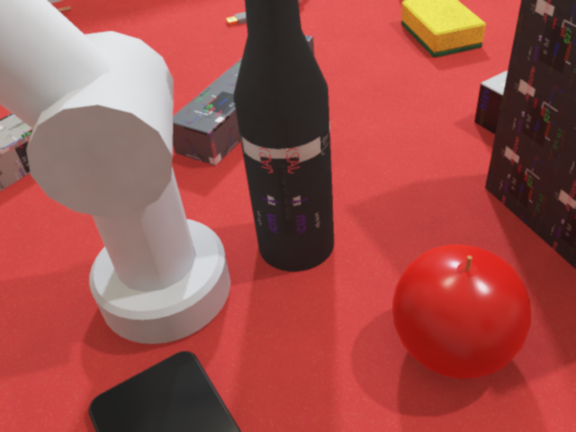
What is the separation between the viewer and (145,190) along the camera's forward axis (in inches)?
12.71

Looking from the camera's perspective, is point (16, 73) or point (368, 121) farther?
point (368, 121)

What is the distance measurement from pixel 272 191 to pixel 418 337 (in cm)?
13.2

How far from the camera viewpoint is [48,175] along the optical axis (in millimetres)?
307

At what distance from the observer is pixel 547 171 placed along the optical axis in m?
0.416

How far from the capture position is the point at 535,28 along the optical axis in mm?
381

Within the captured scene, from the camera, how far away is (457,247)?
357 mm

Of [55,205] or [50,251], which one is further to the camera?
[55,205]

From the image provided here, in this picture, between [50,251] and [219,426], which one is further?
[50,251]

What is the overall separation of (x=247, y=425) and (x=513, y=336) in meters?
0.164

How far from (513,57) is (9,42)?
1.039 feet

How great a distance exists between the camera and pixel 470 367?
1.092 feet

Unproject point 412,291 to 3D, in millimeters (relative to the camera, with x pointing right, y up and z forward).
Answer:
(72, -44, 343)

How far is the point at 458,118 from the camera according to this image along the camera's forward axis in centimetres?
57.0

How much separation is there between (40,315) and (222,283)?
0.458ft

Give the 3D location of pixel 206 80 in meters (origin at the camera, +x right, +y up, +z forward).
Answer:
(-0.091, 0.152, 0.662)

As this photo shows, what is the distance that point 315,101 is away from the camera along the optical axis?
1.164 feet
